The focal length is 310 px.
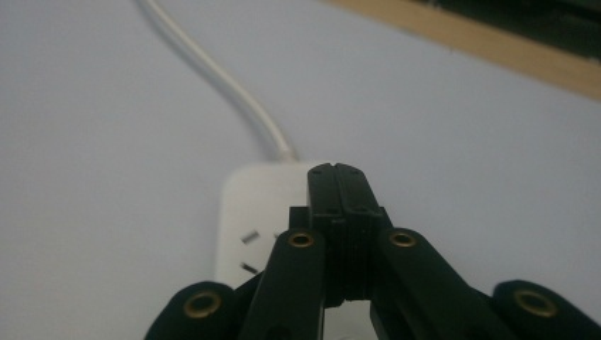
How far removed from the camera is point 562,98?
24.8 centimetres

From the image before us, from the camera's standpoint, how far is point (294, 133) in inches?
8.03

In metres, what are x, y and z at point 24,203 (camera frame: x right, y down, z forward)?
(-0.147, 0.018, 0.164)

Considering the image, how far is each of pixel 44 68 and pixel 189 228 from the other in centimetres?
17.4

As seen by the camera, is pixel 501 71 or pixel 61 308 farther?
pixel 501 71

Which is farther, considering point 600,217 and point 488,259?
point 600,217

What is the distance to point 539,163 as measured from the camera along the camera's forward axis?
207mm

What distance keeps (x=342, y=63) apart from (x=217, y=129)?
118 mm

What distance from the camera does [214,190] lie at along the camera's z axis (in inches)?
6.95

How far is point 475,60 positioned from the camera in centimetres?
26.9

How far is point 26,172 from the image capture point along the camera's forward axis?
174 millimetres

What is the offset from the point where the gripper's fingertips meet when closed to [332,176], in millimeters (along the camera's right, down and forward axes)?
(1, -4, -16)

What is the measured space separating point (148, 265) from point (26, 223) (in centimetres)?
7.0

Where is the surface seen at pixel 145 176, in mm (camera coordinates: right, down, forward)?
(-90, 4, 178)

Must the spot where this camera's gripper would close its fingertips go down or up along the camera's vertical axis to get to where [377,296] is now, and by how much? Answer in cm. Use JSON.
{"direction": "down", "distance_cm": 2.4}

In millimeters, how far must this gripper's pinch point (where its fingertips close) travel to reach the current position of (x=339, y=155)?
88

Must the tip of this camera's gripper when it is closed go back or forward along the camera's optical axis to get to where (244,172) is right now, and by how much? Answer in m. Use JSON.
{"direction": "forward", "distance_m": 0.036}

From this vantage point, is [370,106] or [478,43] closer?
[370,106]

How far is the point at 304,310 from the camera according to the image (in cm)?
5.1

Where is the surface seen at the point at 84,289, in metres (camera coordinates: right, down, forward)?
(-0.101, 0.056, 0.142)

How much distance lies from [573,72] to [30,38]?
1.492 feet

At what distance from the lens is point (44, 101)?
0.205 m

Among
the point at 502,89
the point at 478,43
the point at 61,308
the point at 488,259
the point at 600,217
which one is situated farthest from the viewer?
the point at 478,43

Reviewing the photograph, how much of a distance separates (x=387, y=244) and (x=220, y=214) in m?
0.087

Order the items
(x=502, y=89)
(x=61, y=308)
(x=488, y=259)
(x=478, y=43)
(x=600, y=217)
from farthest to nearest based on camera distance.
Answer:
(x=478, y=43), (x=502, y=89), (x=600, y=217), (x=488, y=259), (x=61, y=308)

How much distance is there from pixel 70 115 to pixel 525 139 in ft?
1.021

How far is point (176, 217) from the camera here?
6.53 inches
